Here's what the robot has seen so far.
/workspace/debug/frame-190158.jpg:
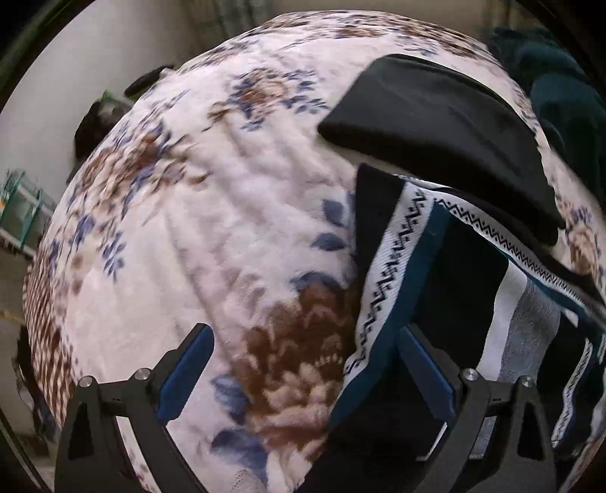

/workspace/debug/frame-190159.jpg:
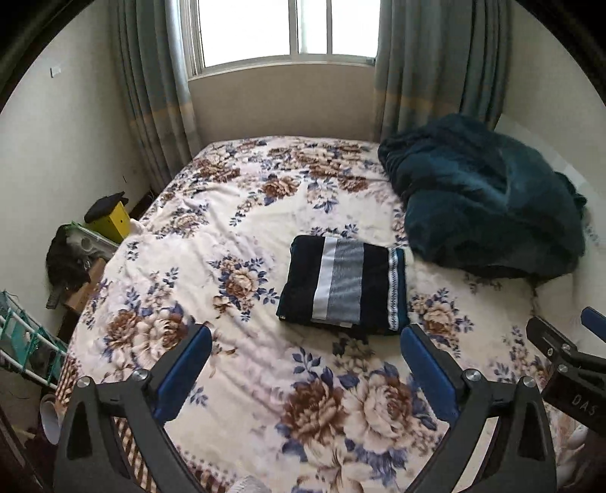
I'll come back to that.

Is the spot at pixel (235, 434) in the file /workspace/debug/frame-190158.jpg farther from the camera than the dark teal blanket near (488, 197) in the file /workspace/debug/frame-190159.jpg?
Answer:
no
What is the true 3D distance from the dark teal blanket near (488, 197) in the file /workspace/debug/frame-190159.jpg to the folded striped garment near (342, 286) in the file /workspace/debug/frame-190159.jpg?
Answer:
49.5 centimeters
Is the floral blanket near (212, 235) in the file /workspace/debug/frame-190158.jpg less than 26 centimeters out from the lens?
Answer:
yes
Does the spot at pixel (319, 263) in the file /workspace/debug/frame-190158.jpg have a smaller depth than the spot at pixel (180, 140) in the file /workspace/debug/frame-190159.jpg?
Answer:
yes
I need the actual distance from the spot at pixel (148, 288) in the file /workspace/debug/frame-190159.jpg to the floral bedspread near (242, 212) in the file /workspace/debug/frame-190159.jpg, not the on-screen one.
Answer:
41.1 centimeters
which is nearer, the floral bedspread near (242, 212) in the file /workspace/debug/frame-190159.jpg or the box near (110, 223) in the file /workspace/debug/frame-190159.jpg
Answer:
the floral bedspread
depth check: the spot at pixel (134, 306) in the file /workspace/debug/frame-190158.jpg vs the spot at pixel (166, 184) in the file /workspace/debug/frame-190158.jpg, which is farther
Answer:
the spot at pixel (166, 184) in the file /workspace/debug/frame-190158.jpg
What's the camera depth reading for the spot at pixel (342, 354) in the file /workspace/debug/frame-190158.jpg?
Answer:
13.7 centimeters
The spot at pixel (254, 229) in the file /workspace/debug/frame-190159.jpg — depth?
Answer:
70.8 centimeters
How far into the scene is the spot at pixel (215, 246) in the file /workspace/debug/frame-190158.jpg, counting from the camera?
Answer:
16.7 centimeters
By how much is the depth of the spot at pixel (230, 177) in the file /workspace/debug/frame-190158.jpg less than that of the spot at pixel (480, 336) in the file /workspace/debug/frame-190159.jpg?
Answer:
26.8 centimeters
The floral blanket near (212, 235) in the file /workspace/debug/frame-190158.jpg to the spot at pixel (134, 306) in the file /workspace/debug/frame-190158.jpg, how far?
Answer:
9.8 centimeters
